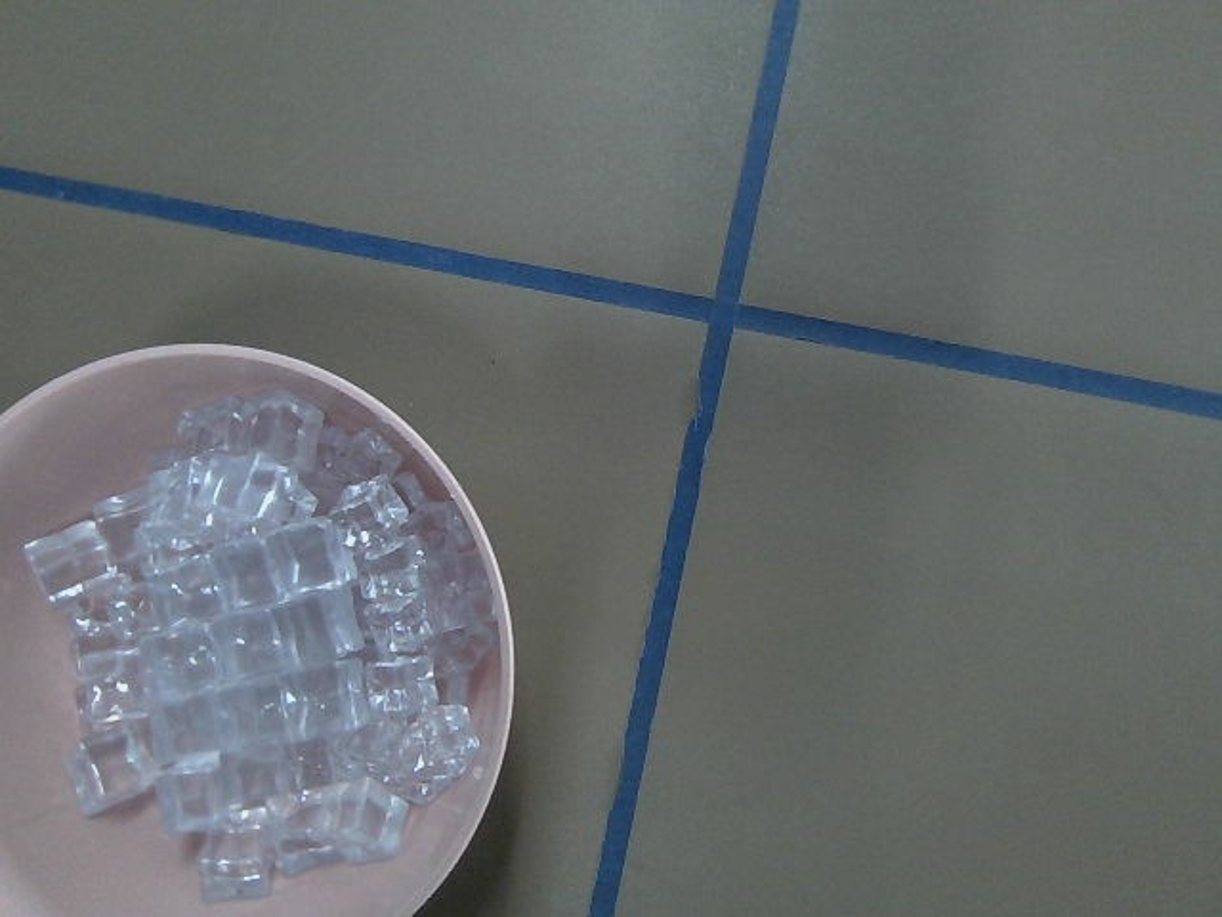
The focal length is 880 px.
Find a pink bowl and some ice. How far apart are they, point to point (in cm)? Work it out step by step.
Pink bowl: pixel (79, 440), depth ≈ 30.2 cm
Ice: pixel (111, 768), depth ≈ 32.2 cm
Offset in the image plane ≈ 12.0 cm
Depth offset = 32.2 - 30.2 = 2.0 cm
Distance = √(offset in the image plane² + depth offset²) = √(12.0² + 2.0²) = 12.2 cm
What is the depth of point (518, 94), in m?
0.372
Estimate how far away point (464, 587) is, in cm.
30.2
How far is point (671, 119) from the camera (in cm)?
36.7
